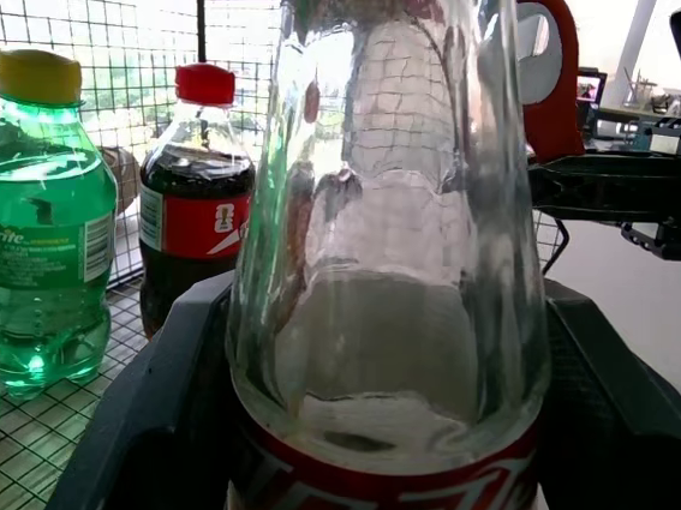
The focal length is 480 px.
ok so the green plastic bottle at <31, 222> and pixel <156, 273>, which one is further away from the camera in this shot pixel <156, 273>
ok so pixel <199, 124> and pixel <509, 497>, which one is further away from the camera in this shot pixel <199, 124>
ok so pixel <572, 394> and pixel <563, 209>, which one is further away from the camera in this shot pixel <563, 209>
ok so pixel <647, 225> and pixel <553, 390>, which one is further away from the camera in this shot pixel <647, 225>
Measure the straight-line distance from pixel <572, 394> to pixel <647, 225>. approximately 16 centimetres
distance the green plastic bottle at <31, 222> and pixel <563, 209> approximately 21 centimetres
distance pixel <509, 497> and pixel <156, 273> approximately 23 centimetres
